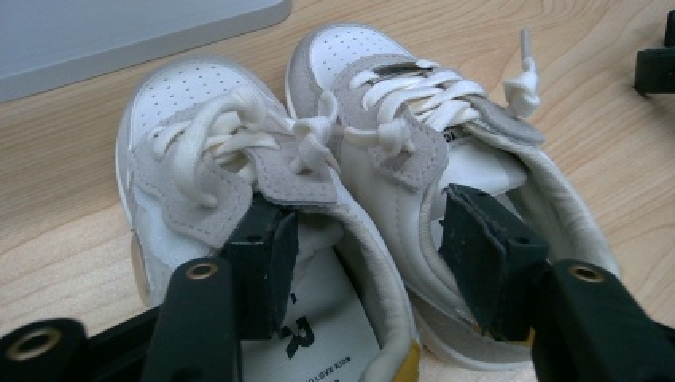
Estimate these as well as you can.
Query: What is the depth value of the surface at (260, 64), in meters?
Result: 0.187
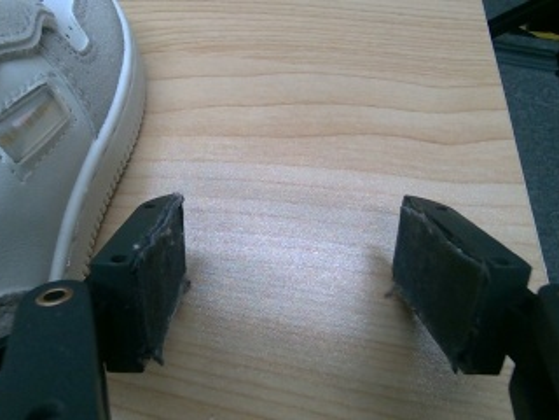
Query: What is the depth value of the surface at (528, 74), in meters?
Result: 0.776
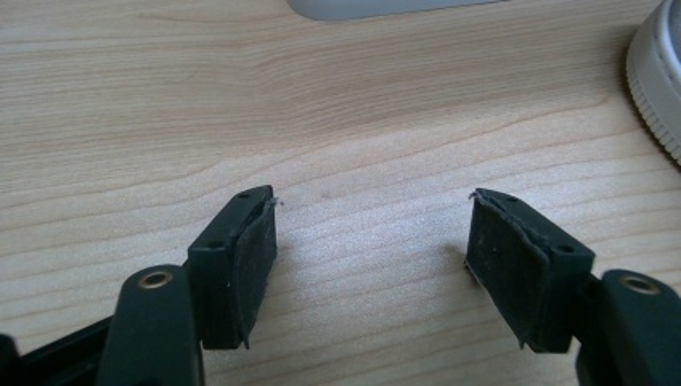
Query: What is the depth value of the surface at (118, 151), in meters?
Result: 0.125
